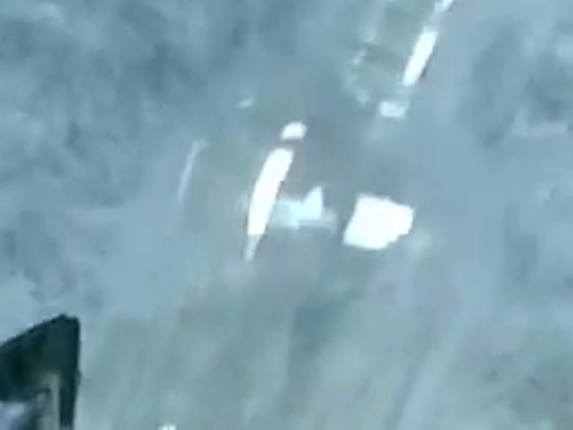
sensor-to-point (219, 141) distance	132 millimetres
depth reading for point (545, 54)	129 millimetres
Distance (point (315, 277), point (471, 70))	36 millimetres
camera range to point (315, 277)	142 millimetres
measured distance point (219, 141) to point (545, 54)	42 millimetres
